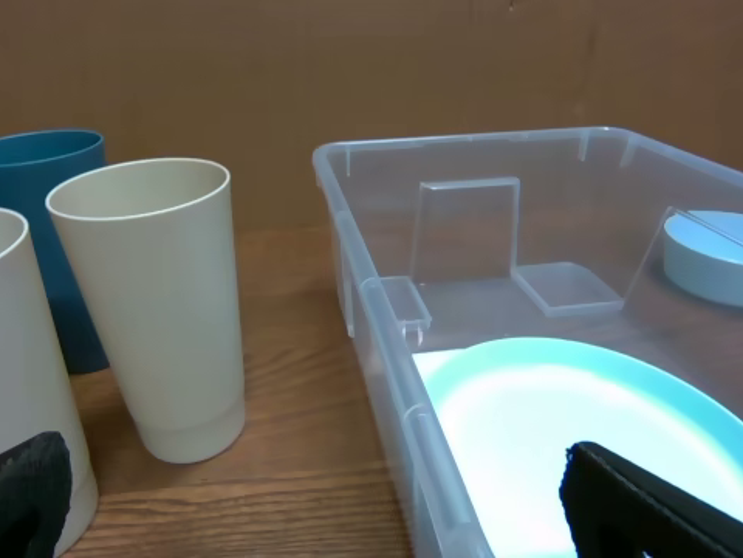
<question>whats the distance to the plate at column 567, row 419 from the gripper fingers</question>
<answer>Approximately 263 mm</answer>
